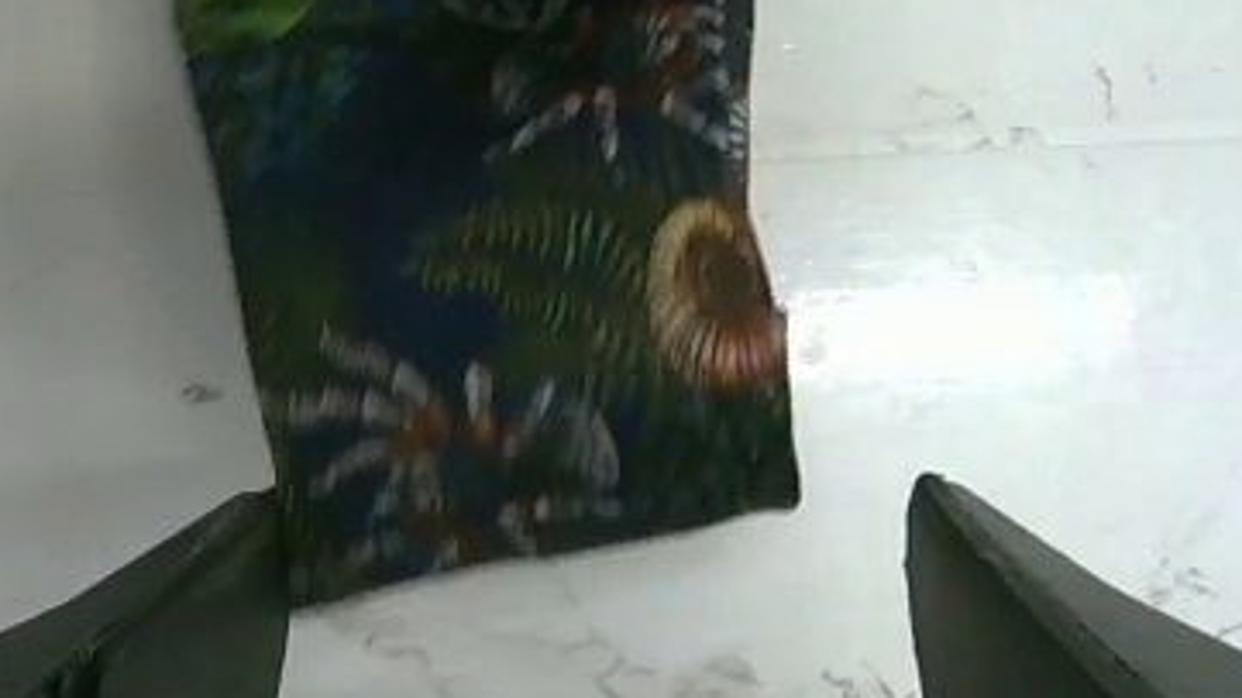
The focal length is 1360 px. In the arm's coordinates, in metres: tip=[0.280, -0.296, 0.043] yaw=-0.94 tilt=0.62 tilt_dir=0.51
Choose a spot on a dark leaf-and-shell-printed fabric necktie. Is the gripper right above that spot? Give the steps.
Dark leaf-and-shell-printed fabric necktie: pixel (510, 311)
Spot straight below the gripper: (595, 510)
Gap right in the image ~ -0.008 m
Gap up in the image ~ 0.022 m
Image right, in the arm's axes = (cos(yaw), sin(yaw)) = (cos(-0.94), sin(-0.94)) = (0.590, -0.808)
Image up, in the arm's axes = (-sin(yaw), cos(yaw)) = (0.808, 0.590)
Move = gap right * image right + gap up * image up = -0.008 * (0.590, -0.808) + 0.022 * (0.808, 0.590) = (0.013, 0.019) m
Target = tip + move = (0.280, -0.296) + (0.013, 0.019) = (0.293, -0.277) m
Length of the move = sqrt(0.013**2 + 0.019**2) = 0.023 m
Lined up (within 0.02 m)? 0.023 >= 0.02, so no
